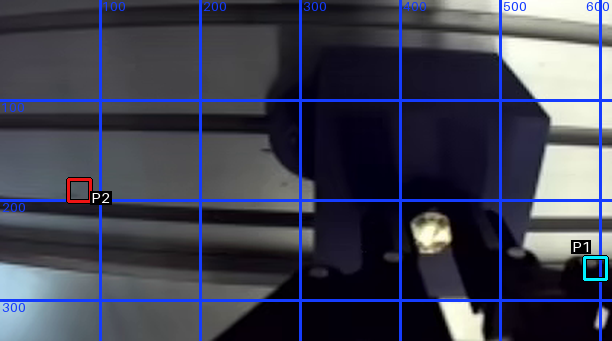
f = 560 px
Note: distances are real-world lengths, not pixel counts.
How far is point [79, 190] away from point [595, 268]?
The Euclidean distance from point [79, 190] to point [595, 268] measures 23.8 cm.
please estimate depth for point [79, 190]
The estimated depth of point [79, 190] from the camera is 27.0 cm.
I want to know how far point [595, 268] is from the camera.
Along the camera's viewing axis, point [595, 268] is 12.4 cm out.
